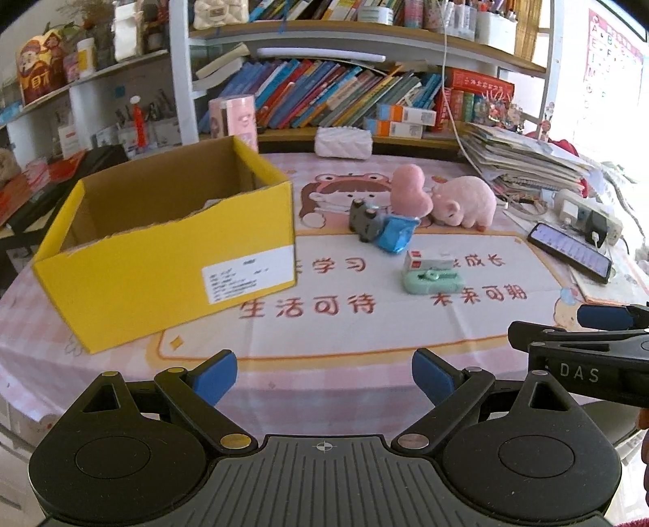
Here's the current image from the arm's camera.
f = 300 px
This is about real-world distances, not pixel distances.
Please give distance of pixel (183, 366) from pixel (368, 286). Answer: Roughly 19.9 cm
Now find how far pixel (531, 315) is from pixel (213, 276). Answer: Roughly 33.8 cm
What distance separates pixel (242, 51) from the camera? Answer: Roughly 55.1 cm
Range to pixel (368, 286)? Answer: Roughly 31.8 cm
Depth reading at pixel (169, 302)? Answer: Roughly 24.7 cm
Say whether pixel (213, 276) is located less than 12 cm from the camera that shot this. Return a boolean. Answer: False
